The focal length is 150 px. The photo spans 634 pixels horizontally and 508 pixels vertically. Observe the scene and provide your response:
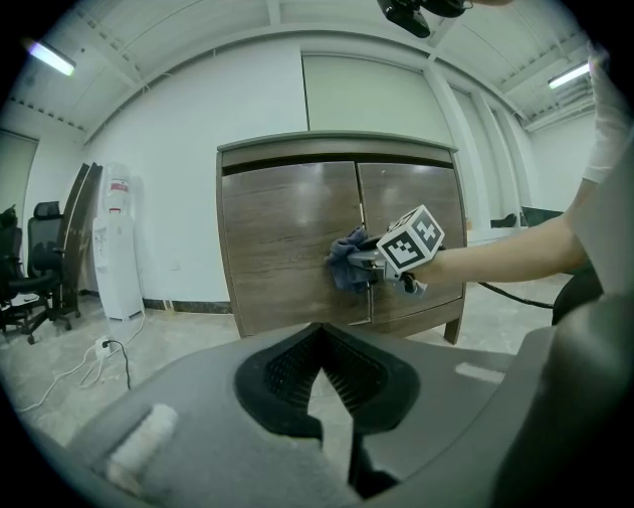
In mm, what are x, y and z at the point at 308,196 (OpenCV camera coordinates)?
(-20, -143, 361)

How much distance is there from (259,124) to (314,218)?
1.012 meters

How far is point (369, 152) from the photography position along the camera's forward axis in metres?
0.355

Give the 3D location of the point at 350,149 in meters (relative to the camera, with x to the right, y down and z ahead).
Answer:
(0.090, -0.282, 0.352)

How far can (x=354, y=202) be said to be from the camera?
369 mm

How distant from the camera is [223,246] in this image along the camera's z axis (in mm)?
356

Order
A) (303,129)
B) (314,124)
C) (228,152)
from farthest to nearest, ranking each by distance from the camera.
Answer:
(314,124)
(303,129)
(228,152)

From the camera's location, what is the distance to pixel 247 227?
358mm

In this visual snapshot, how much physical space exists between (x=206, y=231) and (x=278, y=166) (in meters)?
0.814

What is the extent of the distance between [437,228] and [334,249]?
0.207 m

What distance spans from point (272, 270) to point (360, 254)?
0.216 metres

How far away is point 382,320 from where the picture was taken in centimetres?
39.9

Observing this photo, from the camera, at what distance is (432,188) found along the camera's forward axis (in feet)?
1.225

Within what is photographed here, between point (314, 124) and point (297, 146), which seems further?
point (314, 124)

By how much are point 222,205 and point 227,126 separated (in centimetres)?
100.2

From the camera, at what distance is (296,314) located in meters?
0.387

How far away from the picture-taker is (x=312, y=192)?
1.185ft

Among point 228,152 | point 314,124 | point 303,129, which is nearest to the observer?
point 228,152

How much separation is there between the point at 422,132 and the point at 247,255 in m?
1.770

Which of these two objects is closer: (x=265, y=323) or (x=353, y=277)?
(x=353, y=277)

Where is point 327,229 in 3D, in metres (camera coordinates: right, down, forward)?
(0.025, -0.060, 0.372)

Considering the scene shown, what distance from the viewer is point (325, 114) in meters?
0.970
